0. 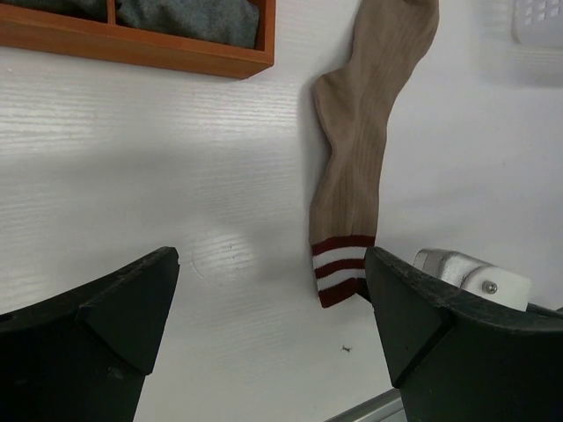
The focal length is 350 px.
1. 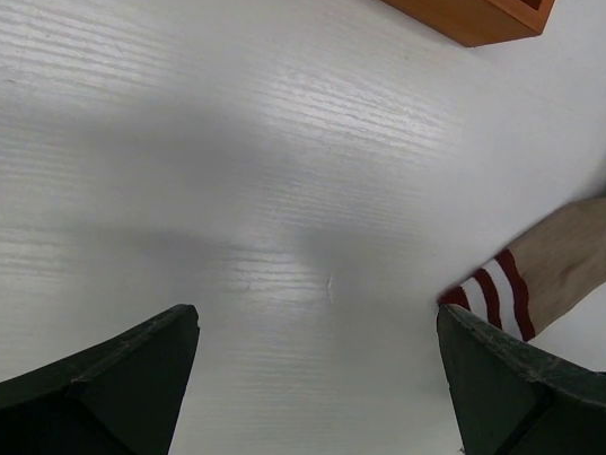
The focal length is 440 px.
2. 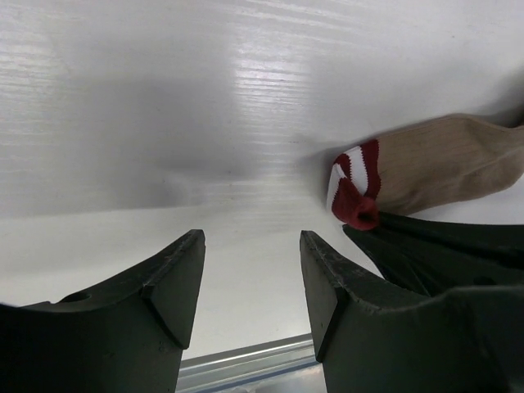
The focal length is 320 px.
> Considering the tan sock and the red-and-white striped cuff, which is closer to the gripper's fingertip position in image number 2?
red-and-white striped cuff
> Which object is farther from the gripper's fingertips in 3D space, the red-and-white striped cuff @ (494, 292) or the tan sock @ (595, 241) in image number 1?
tan sock
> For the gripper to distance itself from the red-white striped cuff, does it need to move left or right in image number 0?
left
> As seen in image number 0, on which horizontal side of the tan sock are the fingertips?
left
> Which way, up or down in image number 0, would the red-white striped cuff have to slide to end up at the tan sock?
up
